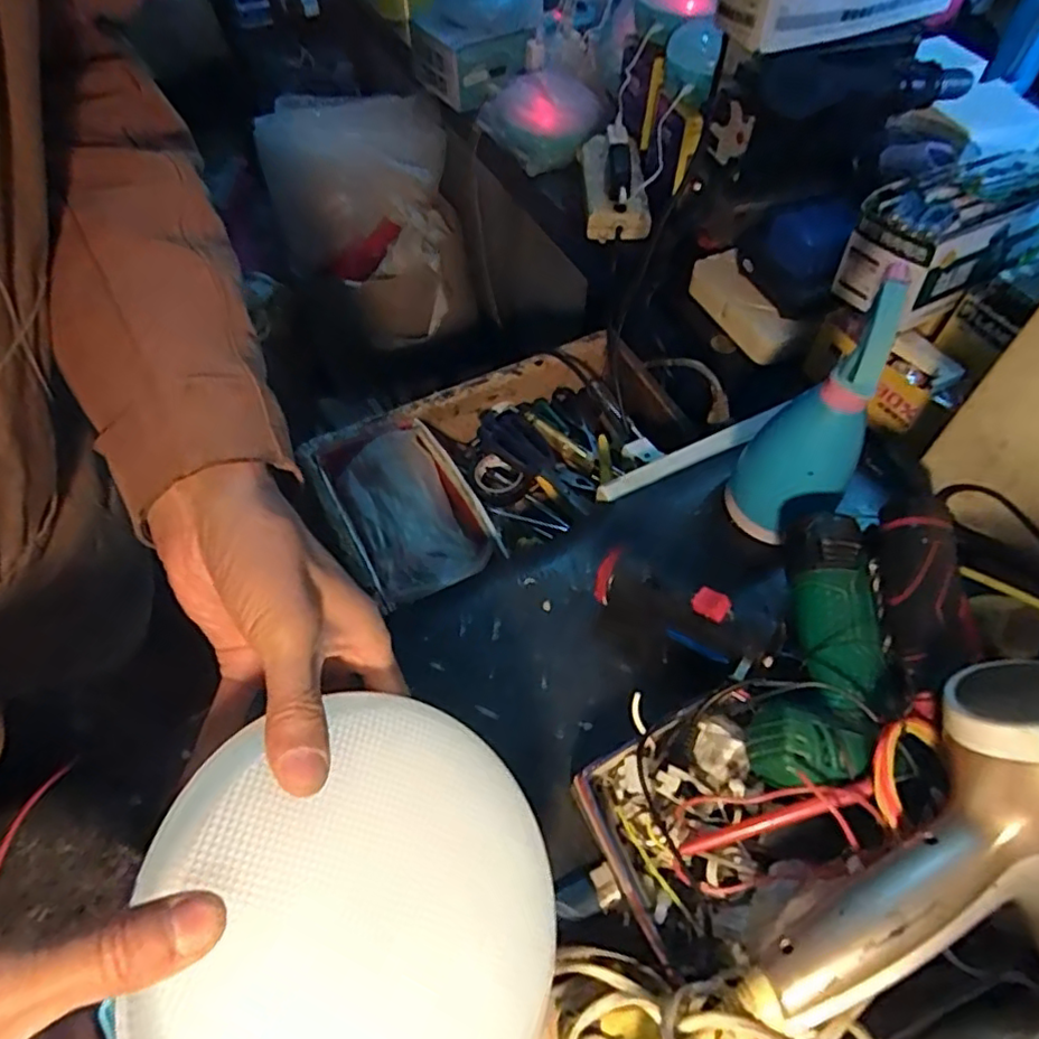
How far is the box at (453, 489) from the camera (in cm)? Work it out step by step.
Endpoints: (325, 537), (675, 402)
Real size ≈ 38.8 cm
Size in pixels = √((675 − 325)² + (537 − 402)²) = 375 px
Focal length ≈ 670 px
Depth = focal length × real size / size in pixels = 670 × 38.8 / 375 = 69.3 cm
